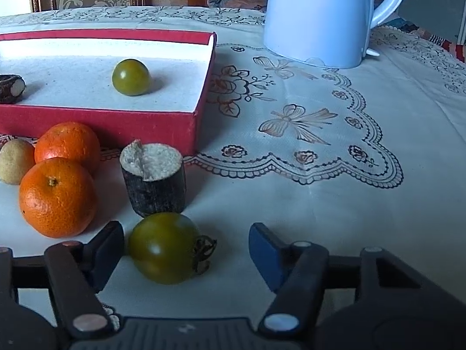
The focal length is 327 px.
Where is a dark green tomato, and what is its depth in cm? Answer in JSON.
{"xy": [165, 247], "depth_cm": 13.2}
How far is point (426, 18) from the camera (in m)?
2.52
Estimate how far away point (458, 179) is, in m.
0.20
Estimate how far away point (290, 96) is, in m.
0.30
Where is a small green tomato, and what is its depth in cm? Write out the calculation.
Location: (131, 77)
Opposite edges: (112, 77), (151, 77)
Span in the image = 151 - 112 = 39 px
Real span ≈ 3.5 cm
Distance from the camera = focal length · real span / span in the image = 327 · 3.5 / 39 = 29.3 cm
